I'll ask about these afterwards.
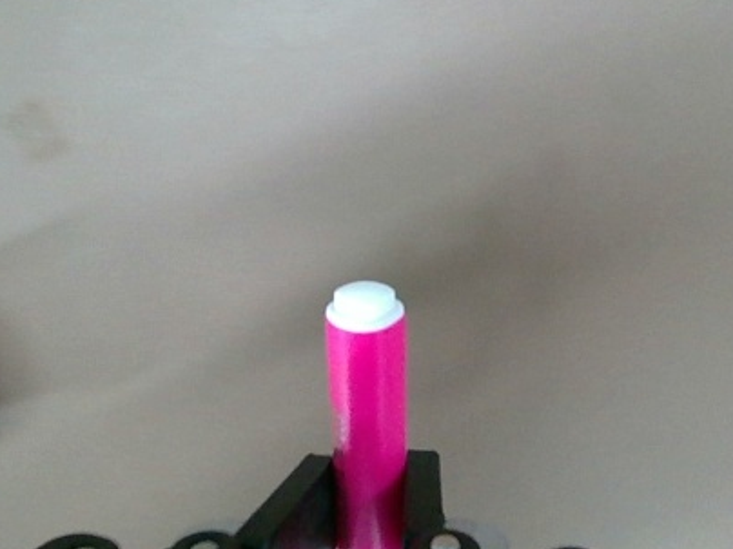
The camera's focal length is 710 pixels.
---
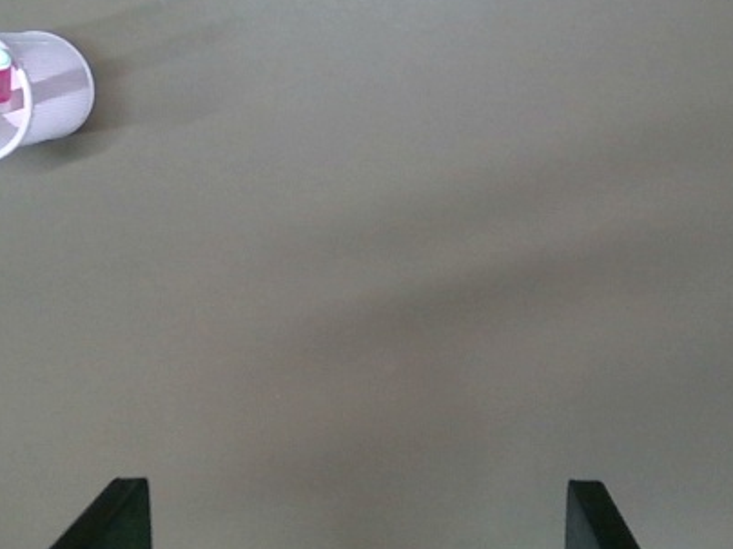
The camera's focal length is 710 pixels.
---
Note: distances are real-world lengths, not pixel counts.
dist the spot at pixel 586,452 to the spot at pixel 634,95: 305 millimetres
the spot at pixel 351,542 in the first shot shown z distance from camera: 149 millimetres
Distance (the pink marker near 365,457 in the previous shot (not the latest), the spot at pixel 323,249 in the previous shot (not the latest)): 230 millimetres
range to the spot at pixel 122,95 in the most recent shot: 546 millimetres
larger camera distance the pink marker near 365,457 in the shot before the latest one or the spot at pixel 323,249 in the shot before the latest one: The spot at pixel 323,249 in the shot before the latest one
